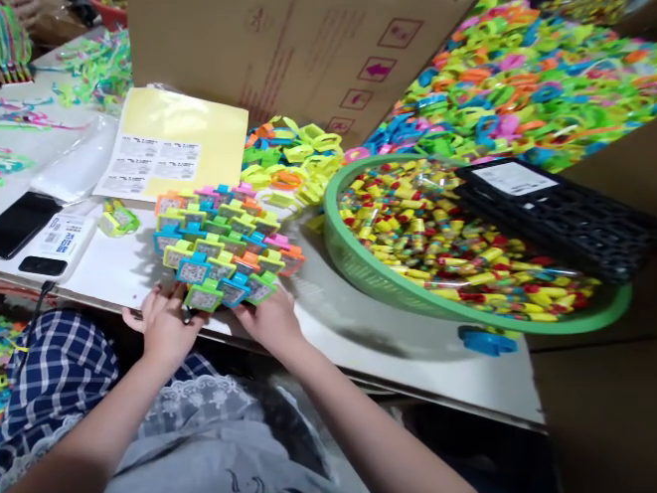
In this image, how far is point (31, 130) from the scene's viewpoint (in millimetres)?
474

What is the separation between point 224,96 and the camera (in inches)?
24.38

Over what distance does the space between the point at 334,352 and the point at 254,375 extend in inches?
6.97

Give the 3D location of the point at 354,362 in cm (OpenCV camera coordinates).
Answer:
(3.1, 20.3, 46.3)

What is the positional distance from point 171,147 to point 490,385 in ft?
2.238

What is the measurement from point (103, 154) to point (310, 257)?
452mm

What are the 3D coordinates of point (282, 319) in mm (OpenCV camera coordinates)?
(-50, 115, 383)

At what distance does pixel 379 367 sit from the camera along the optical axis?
1.564 feet

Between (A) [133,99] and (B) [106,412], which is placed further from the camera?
(A) [133,99]

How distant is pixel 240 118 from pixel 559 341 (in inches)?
26.44

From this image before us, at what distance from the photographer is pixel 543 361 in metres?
0.598

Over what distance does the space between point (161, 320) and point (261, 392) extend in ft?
0.690

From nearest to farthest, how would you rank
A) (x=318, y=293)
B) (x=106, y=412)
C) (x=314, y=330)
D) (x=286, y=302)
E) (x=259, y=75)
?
(x=106, y=412)
(x=286, y=302)
(x=314, y=330)
(x=318, y=293)
(x=259, y=75)

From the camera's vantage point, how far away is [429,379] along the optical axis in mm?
504

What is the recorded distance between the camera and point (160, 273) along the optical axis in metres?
0.404

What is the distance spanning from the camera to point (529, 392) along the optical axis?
0.564 metres

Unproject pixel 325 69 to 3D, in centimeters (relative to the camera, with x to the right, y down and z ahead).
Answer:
(-1.1, -41.4, 61.6)

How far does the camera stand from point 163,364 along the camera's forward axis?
30.9 centimetres

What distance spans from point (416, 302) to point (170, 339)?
287mm

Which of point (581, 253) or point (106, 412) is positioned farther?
point (581, 253)

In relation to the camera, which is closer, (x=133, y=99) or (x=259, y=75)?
(x=133, y=99)

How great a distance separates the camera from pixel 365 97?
68.4cm

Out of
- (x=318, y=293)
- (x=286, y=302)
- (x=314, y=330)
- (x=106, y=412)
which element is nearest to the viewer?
(x=106, y=412)
